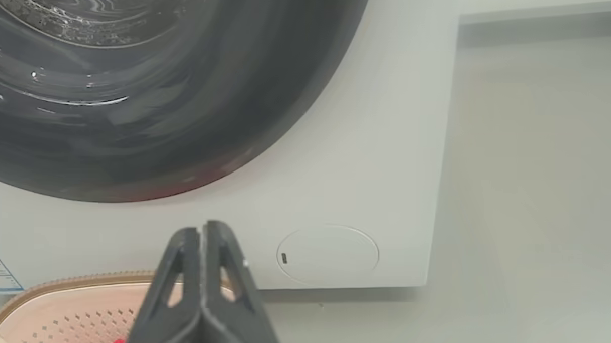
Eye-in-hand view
In this picture, how far from the camera is the surface at (374, 213) (m)? Leave out the unit.
0.529
Guess how far the surface at (515, 42) is from the lens. [m] Leave out the unit.
0.996
In three-dimensional space, how far apart are the surface at (601, 194) and the surface at (26, 46) (m)? Leave out the unit.
0.663
depth of the surface at (122, 127)
[m] Leave out the unit.
0.443
